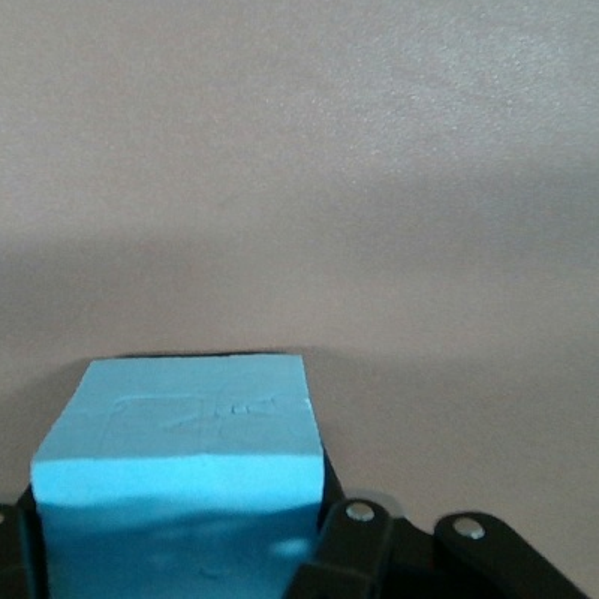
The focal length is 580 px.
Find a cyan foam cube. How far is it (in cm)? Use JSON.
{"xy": [178, 464], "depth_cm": 12.2}
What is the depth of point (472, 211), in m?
0.179
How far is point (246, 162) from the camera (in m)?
0.175
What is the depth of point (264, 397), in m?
0.147
